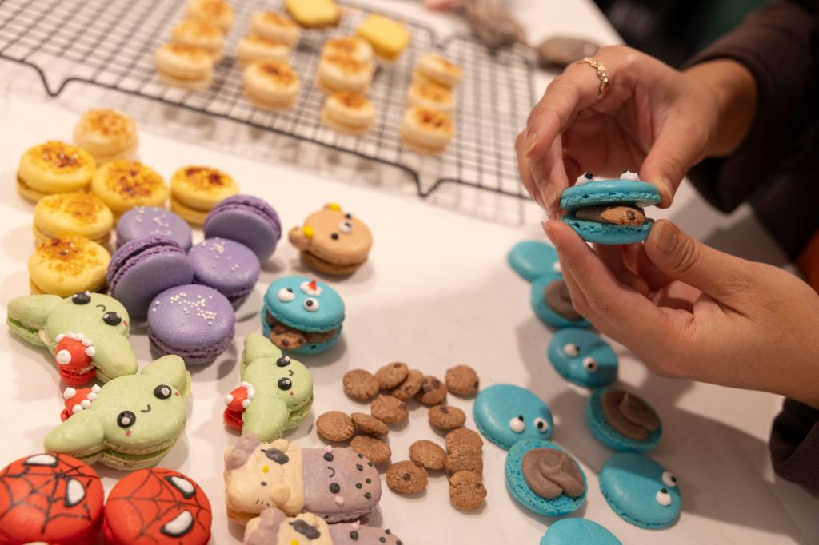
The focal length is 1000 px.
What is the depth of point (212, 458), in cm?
49.1
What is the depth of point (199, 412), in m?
0.508
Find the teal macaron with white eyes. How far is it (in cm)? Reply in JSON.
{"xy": [609, 208], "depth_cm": 48.1}
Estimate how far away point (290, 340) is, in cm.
53.7
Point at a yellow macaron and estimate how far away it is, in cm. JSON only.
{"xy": [68, 267], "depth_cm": 52.3}
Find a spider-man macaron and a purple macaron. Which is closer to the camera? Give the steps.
Spider-man macaron: at (157, 510), depth ≈ 43.4 cm
Purple macaron: at (191, 324), depth ≈ 51.4 cm
Compare the depths: 43.4 < 51.4
Answer: spider-man macaron
